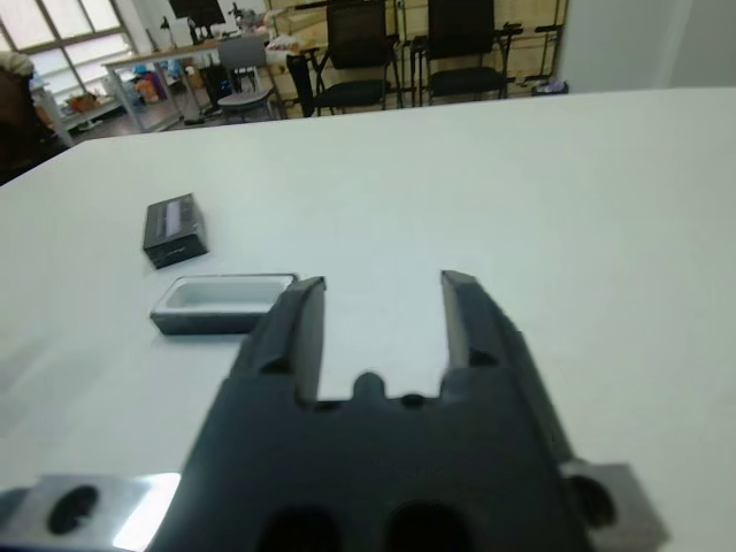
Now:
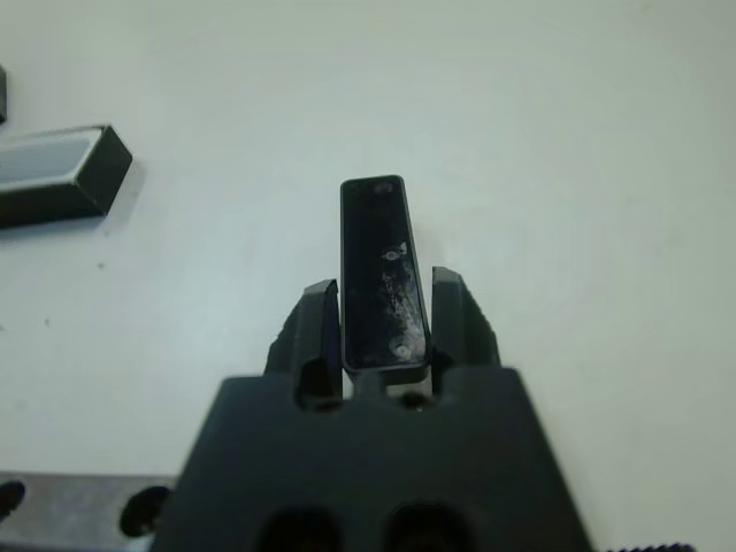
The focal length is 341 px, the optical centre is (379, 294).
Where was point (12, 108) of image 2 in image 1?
[212, 242]
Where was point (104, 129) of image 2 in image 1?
[293, 275]
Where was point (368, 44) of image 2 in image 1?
[470, 215]
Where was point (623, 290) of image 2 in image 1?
[691, 447]
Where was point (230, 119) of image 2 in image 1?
[370, 268]
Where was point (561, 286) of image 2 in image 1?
[638, 438]
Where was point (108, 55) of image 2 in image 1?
[280, 208]
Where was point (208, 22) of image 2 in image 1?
[350, 188]
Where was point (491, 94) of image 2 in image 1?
[571, 263]
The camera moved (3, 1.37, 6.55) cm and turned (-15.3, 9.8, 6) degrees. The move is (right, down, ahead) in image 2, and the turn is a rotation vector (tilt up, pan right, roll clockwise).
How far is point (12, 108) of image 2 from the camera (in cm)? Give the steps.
Same point in image 1: (212, 242)
Lens distortion: too large to triangulate
Estimated depth ≈ 24.9 cm
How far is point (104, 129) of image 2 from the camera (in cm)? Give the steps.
Same point in image 1: (293, 275)
Lens distortion: small
With the camera's turn undone = (293, 275) rotated by (15.3, -9.8, -6) degrees = (214, 189)
Disparity in x = 214 - 104 = 110 px
Pixels from centre = 214 - 379 = -165 px
Depth = (focal length * move right - pixels from centre * move ahead) / disparity = (341 * 3 - (-165) * 6.55) / 110 = (1023 - (-1080.75)) / 110 = 2103.75 / 110 = 19.1 cm
